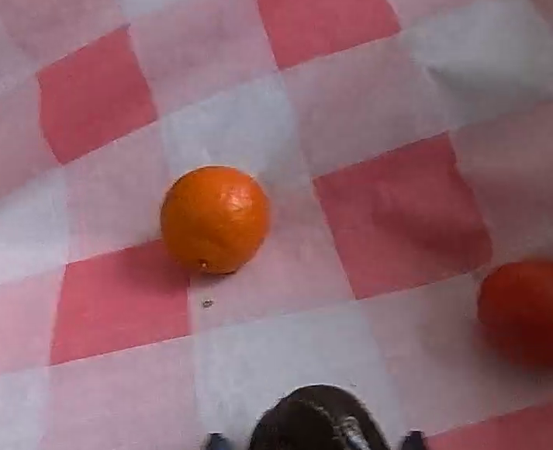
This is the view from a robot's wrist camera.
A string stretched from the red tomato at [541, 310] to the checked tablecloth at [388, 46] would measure 12.1 centimeters.
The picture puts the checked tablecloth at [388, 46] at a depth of 18.3 centimeters.
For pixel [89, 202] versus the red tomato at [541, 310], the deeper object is pixel [89, 202].
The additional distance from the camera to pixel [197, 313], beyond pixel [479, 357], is 2.8 centimeters.
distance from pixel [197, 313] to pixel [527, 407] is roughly 11.2 centimeters
